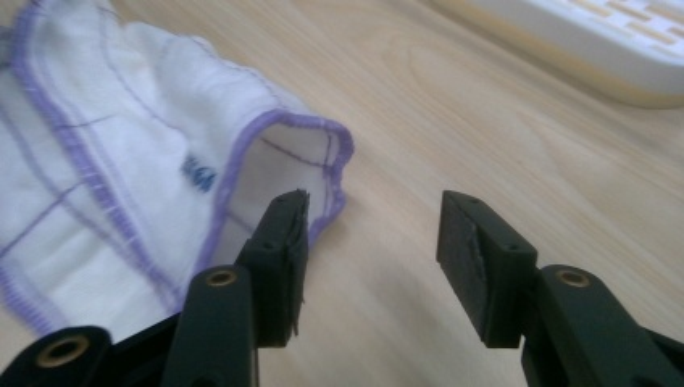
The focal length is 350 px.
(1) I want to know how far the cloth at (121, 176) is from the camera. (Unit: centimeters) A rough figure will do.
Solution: The depth is 12 centimeters.
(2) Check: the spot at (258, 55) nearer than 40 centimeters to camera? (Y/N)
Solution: Y
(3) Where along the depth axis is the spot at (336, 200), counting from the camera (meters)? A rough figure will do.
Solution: Roughly 0.14 meters.
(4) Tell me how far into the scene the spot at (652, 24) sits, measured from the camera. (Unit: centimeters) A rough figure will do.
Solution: Somewhere near 17 centimeters.
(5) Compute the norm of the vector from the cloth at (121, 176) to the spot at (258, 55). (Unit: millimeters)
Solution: Close to 109 millimeters.
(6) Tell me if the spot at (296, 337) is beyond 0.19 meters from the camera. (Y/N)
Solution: N
